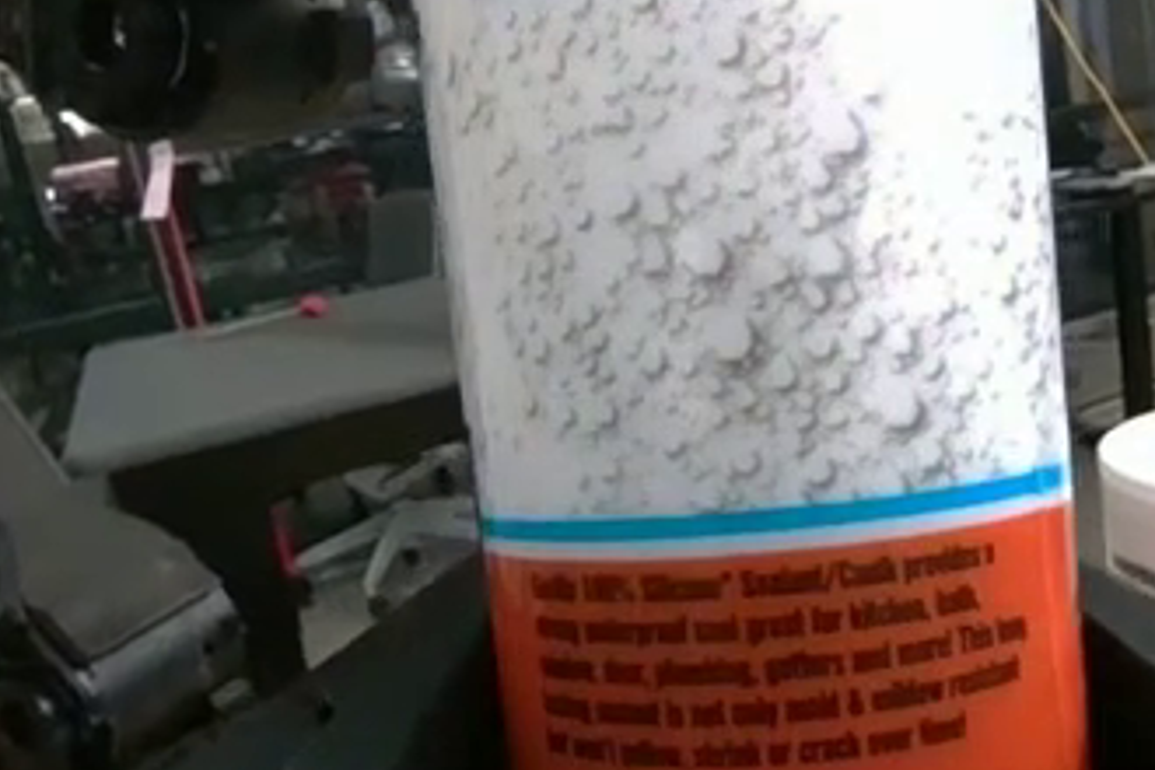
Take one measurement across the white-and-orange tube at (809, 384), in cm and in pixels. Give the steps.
Physical span ≈ 4.3 cm
Opposite edges: (462, 414), (1062, 363)
Apparent span = √((1062 − 462)² + (414 − 363)²) = 602 px
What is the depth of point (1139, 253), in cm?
312.3
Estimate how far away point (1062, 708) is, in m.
0.076
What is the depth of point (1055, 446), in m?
0.078
